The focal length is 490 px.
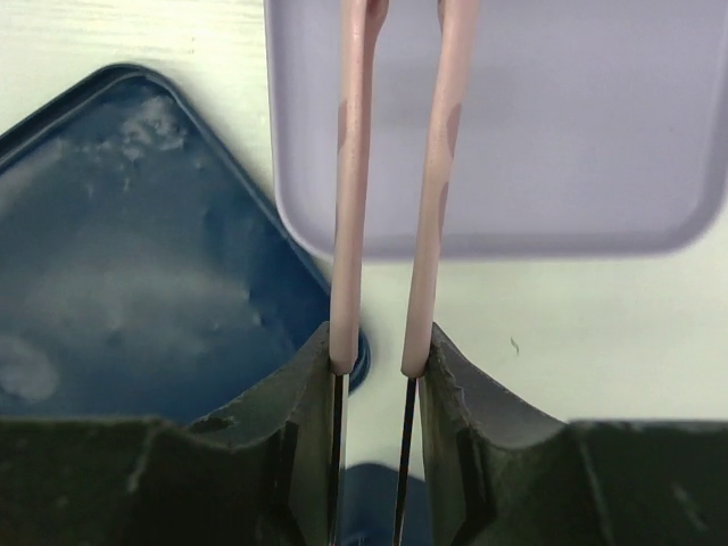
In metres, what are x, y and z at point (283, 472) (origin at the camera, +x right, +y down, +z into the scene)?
(-0.010, 0.025, 0.061)

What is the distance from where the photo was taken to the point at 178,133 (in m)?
0.223

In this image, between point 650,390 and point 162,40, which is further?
point 650,390

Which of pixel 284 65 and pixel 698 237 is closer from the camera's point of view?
pixel 284 65

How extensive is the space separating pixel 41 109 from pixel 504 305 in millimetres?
230

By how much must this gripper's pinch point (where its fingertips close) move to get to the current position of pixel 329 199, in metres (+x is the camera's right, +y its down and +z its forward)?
(-0.021, -0.052, 0.086)

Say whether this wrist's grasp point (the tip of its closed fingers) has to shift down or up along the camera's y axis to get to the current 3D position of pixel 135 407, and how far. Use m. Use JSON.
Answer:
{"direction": "down", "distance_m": 0.052}

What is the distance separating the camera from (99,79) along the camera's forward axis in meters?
0.213

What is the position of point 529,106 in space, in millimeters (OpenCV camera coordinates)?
(78, -79, 229)

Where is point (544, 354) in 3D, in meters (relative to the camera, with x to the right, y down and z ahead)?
(0.099, 0.045, 0.265)

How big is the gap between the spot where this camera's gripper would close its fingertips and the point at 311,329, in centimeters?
10.6

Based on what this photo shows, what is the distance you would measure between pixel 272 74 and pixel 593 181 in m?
0.161

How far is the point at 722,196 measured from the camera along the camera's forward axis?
0.238 meters

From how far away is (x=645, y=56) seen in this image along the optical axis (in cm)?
22.5

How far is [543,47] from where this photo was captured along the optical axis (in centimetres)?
22.2

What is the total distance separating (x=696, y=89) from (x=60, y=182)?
301 millimetres

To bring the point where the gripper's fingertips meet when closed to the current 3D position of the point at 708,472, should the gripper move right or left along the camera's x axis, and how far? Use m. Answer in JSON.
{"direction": "right", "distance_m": 0.018}

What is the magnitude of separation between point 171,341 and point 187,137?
10.0 cm

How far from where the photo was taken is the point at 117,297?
0.789 ft

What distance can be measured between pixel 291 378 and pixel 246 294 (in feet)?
0.499

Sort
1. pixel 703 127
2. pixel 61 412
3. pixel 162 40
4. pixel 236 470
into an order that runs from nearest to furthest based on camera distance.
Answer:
pixel 236 470, pixel 162 40, pixel 703 127, pixel 61 412

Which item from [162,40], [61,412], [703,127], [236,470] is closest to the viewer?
[236,470]

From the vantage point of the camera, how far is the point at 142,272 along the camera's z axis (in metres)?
0.238

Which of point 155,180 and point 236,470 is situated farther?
point 155,180

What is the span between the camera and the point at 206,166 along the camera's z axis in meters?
0.227

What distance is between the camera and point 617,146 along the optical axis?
235mm

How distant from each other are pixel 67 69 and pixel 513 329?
243mm
